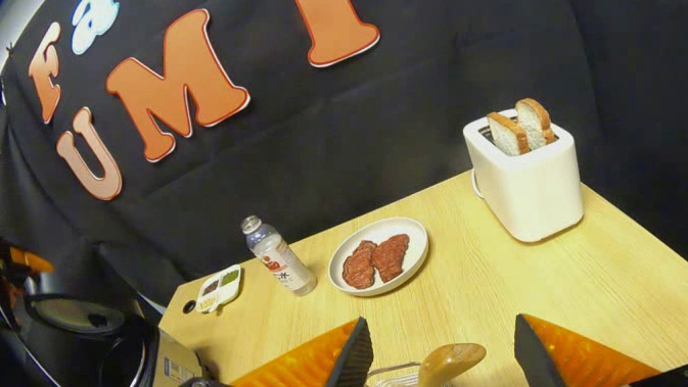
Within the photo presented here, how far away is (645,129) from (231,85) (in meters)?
0.941

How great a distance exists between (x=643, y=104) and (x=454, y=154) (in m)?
0.471

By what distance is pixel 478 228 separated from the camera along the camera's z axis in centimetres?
52.1

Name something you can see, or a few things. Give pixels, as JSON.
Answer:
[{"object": "wooden spoon", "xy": [432, 384]}]

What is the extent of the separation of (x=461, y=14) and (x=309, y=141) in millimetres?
469

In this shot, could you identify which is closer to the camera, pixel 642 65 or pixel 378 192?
pixel 642 65

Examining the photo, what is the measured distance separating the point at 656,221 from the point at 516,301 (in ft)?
1.922

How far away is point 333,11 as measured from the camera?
1.964ft

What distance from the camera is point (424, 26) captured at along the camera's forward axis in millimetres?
600

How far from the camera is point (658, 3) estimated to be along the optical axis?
10.70 inches

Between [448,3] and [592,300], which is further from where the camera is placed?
[448,3]

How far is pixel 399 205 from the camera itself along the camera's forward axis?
0.743m

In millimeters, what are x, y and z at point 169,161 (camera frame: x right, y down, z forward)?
(-475, -85, 785)

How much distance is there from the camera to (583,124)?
66.1 centimetres

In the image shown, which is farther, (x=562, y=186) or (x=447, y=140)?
(x=447, y=140)

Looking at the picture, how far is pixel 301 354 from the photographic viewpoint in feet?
0.380

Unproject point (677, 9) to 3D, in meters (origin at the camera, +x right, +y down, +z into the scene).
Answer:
(0.528, -0.363, 0.241)

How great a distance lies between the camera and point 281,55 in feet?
2.139
